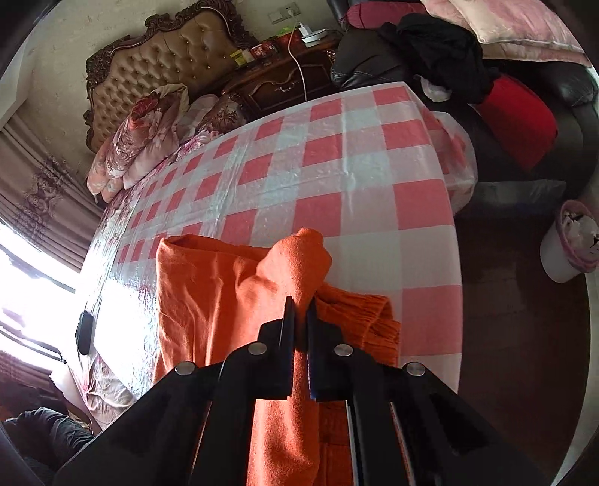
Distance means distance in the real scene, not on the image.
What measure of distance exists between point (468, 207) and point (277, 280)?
0.681 m

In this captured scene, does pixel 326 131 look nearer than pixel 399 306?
No

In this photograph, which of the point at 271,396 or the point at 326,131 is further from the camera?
the point at 326,131

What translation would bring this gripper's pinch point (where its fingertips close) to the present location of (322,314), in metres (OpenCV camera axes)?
(0.013, 0.007, 0.022)

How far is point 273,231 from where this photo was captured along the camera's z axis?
0.263 meters

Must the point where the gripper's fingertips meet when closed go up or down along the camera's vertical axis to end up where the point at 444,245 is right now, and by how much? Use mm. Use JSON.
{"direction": "up", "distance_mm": 39}

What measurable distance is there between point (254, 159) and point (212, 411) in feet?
1.199

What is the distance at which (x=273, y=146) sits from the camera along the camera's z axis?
0.345 meters

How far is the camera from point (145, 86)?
1036mm

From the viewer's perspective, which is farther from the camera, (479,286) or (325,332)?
(479,286)

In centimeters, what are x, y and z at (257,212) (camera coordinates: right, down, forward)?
(-5.6, -4.6, 29.0)

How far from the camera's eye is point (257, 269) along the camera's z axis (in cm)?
18.7

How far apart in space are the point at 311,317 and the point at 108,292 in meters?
0.661

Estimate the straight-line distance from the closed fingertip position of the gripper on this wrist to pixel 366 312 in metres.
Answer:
0.050

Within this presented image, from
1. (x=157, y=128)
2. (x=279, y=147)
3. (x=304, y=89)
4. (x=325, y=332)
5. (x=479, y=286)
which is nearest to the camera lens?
(x=325, y=332)

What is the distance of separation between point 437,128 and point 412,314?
0.377m

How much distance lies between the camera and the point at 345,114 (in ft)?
1.005

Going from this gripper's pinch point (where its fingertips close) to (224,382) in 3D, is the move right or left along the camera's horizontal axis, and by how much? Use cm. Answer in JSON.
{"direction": "left", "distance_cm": 2.4}

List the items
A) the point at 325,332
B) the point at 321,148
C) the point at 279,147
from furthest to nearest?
the point at 279,147, the point at 321,148, the point at 325,332

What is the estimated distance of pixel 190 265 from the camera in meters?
0.219

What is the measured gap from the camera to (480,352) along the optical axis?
0.504m

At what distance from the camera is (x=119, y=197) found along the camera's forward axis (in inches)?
53.90

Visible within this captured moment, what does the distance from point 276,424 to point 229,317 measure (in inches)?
4.16

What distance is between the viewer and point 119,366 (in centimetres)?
31.2

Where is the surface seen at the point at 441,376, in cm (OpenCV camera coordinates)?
(10.3, 9.4, 13.0)

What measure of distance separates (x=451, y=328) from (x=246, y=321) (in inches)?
6.28

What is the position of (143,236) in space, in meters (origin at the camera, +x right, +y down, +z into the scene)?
(-0.373, -0.029, 0.454)
